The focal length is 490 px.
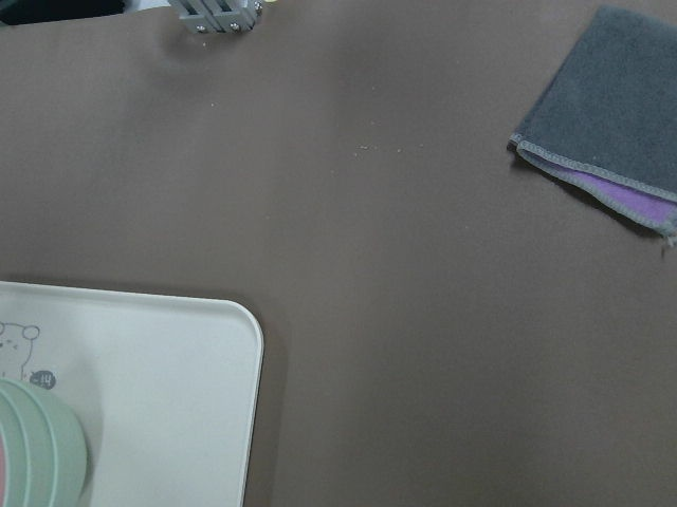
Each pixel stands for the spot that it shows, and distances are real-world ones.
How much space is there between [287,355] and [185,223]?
142 millimetres

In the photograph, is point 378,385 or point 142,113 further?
point 142,113

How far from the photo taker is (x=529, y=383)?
1.011ft

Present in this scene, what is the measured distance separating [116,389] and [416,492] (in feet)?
0.80

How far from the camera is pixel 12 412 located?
0.32m

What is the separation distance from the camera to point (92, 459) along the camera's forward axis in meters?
0.38

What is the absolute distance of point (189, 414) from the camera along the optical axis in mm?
368

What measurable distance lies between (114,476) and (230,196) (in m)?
0.23

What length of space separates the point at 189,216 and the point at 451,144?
217 mm

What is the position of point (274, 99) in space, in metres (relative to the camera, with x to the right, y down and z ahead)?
(-0.054, -0.126, 0.405)

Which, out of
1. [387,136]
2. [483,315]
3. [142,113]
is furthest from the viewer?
[142,113]

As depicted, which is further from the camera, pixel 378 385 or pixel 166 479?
pixel 166 479

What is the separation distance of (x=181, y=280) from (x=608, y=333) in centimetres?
31.0

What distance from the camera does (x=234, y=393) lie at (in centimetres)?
36.1

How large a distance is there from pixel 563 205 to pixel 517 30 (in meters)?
0.14

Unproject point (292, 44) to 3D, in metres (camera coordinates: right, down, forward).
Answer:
(-0.040, -0.174, 0.411)

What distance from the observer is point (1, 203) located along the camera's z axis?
1.547 ft

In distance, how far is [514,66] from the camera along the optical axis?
353mm

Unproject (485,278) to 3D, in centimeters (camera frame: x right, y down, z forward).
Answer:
(9.8, 1.8, 32.9)

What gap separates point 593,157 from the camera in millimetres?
317

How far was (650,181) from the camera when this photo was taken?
306mm

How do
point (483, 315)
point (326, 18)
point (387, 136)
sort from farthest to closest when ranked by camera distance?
point (326, 18) > point (387, 136) > point (483, 315)

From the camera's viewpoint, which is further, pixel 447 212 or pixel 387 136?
pixel 387 136
